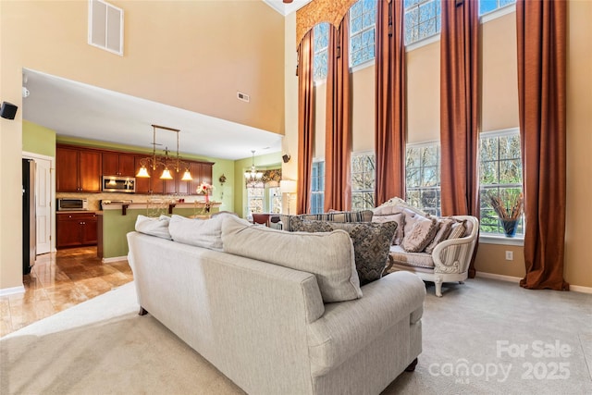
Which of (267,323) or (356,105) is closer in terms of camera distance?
(267,323)

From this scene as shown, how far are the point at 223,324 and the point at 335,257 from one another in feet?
2.53

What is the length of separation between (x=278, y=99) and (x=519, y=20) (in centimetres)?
434

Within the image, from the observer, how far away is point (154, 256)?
2.18 meters

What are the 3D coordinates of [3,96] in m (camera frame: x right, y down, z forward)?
(-3.39, -1.17, 3.26)

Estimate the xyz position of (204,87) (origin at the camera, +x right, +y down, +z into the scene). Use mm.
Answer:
(-1641, -1983, 5066)

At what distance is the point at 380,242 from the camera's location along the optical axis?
1560mm

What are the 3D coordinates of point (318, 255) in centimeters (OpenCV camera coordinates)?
(10, 25, 121)

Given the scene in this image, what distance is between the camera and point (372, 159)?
5312mm

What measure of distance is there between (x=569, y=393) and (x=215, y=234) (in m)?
2.19

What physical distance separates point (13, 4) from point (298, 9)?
496 cm

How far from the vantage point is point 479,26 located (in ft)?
13.1

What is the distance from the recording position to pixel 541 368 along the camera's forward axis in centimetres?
180

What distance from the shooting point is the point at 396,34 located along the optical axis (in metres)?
4.75

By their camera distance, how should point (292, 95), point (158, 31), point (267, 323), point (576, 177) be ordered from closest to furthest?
point (267, 323) → point (576, 177) → point (158, 31) → point (292, 95)

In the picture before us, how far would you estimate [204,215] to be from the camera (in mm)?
6723

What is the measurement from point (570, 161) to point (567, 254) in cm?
112

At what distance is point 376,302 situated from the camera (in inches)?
51.7

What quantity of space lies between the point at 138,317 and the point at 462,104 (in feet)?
15.6

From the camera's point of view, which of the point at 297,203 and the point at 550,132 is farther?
the point at 297,203

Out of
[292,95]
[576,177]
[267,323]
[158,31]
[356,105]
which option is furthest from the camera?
[292,95]

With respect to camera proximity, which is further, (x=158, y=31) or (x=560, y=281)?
(x=158, y=31)

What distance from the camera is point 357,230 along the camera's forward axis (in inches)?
62.0
